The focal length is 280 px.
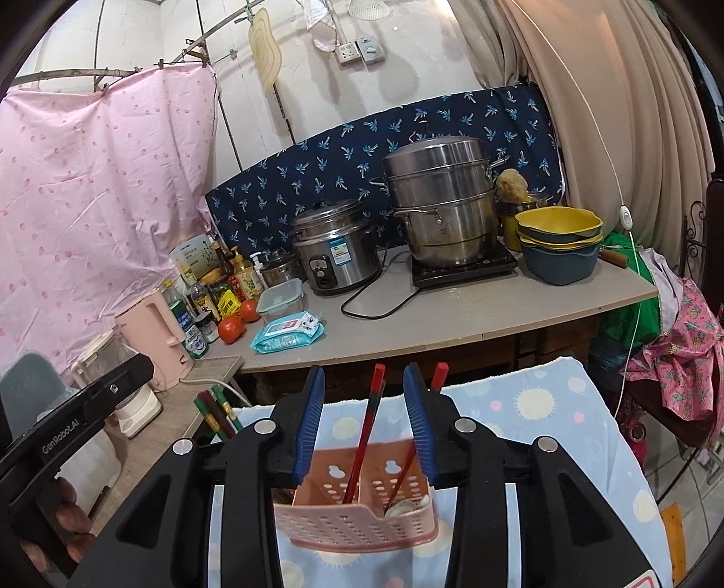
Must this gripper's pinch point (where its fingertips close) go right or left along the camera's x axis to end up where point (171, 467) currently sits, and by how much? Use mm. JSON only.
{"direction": "left", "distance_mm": 54}

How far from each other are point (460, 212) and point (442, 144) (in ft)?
0.56

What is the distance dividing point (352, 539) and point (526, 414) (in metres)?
0.29

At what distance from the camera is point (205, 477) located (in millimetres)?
62

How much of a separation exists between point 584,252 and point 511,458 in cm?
62.4

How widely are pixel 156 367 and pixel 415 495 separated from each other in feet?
2.21

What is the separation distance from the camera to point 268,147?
3.372ft

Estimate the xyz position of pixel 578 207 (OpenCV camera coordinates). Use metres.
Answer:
(0.752, -0.339, 0.727)

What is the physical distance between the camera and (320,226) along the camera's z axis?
2.574ft

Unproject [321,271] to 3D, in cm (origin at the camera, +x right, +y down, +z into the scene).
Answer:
(-12.7, -9.7, 82.3)

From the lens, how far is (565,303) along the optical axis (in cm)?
49.0

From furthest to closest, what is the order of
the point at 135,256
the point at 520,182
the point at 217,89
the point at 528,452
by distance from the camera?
1. the point at 217,89
2. the point at 135,256
3. the point at 520,182
4. the point at 528,452

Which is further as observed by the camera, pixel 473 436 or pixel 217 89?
pixel 217 89

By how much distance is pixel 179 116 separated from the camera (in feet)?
2.58

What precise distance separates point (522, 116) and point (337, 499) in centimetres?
112.7

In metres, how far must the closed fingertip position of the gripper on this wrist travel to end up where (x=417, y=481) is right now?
0.20

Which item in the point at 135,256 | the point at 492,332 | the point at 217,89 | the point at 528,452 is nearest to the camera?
the point at 528,452

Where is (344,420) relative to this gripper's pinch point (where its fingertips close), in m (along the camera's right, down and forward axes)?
(-0.034, 0.158, 0.313)

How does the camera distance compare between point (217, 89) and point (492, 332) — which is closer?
point (492, 332)

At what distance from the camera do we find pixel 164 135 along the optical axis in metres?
0.74

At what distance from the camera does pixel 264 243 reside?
117.5 centimetres

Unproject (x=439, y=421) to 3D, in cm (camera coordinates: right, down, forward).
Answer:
(2.4, 3.8, 8.2)

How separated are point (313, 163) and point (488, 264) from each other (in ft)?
2.36

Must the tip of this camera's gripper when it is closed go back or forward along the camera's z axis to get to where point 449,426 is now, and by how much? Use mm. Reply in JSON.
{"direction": "back", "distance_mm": 50}

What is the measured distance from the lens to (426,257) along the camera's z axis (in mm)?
720

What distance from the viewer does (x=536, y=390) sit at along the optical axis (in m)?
0.37
